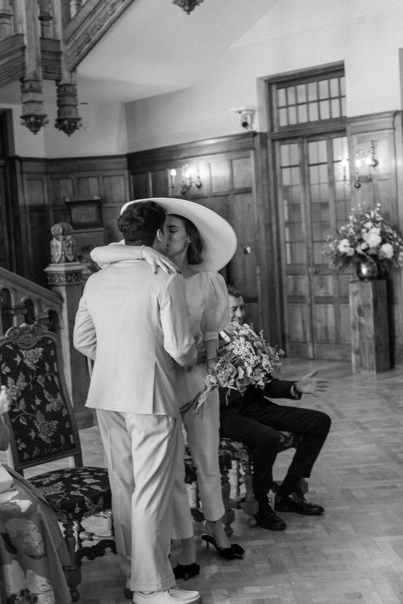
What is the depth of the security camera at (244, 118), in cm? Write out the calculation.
Edges: (230, 110), (254, 110)
Real size ≈ 29.6 cm
Apparent size = 254 - 230 = 24 px
Focal length ≈ 780 px
Distance = focal length · real size / apparent size = 780 · 29.6 / 24 = 962.0 cm
